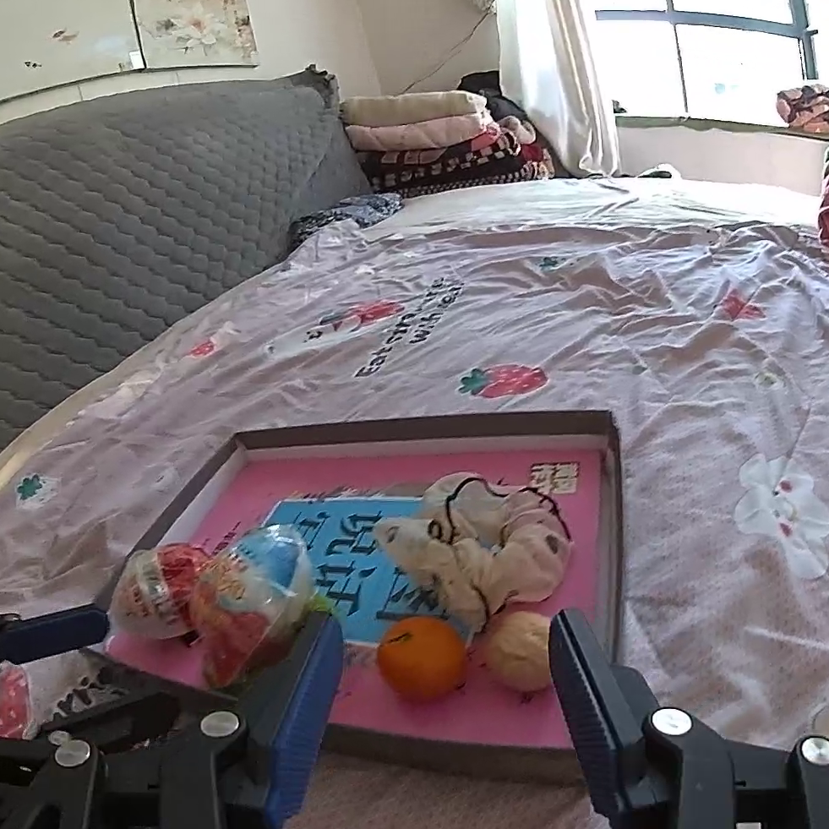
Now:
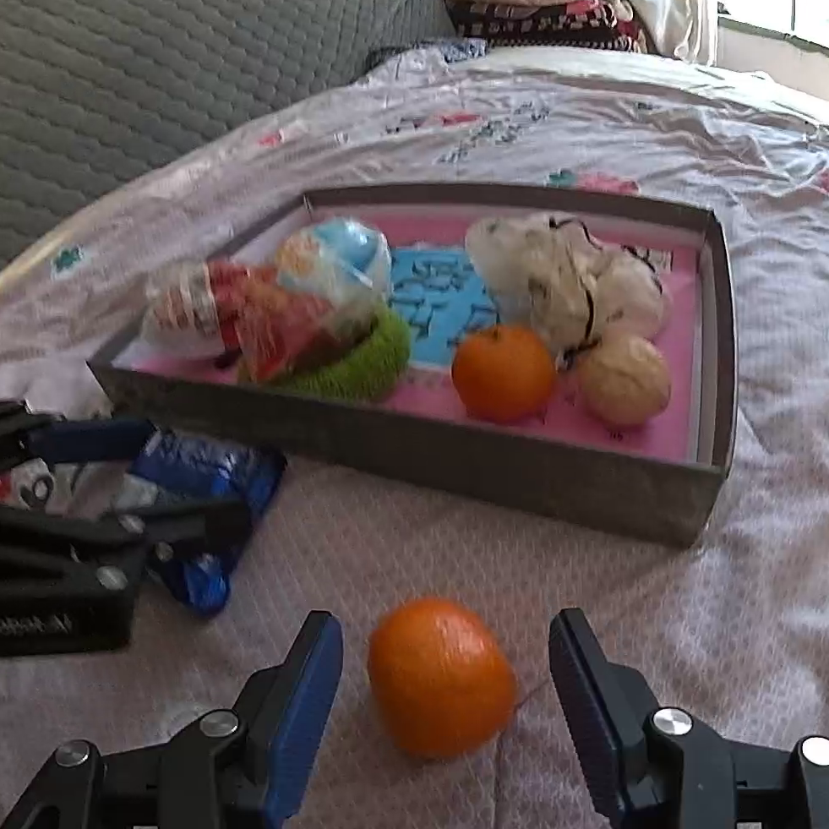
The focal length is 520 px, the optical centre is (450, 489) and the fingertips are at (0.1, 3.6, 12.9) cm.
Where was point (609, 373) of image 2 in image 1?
[507, 656]
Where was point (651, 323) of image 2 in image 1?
[544, 590]
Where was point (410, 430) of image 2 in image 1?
[349, 732]
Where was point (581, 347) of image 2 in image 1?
[484, 630]
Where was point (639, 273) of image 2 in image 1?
[531, 536]
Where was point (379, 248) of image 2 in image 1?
[299, 558]
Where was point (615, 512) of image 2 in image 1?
[529, 768]
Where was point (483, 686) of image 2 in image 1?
out of view
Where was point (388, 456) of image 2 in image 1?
[336, 745]
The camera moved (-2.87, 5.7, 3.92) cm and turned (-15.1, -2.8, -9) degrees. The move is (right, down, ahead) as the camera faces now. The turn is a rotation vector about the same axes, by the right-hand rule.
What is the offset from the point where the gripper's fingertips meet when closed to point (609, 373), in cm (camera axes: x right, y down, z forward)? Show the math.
In image 1: (507, 656)
Lens distortion: too large to triangulate
Depth ≈ 17.1 cm
Right of the camera ≈ 5.5 cm
Down from the camera ≈ -4.0 cm
Offset = (right, down, depth) − fingertips = (5.5, -4.0, 17.1) − (0.1, 3.6, 12.9) = (5.4, -7.6, 4.2) cm
Is that point where the fingertips would close? no
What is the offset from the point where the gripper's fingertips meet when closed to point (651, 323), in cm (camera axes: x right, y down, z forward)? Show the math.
In image 1: (544, 590)
Lens distortion: too large to triangulate
Depth ≈ 18.7 cm
Right of the camera ≈ 7.9 cm
Down from the camera ≈ -6.6 cm
Offset = (right, down, depth) − fingertips = (7.9, -6.6, 18.7) − (0.1, 3.6, 12.9) = (7.8, -10.2, 5.8) cm
Is that point where the fingertips would close? no
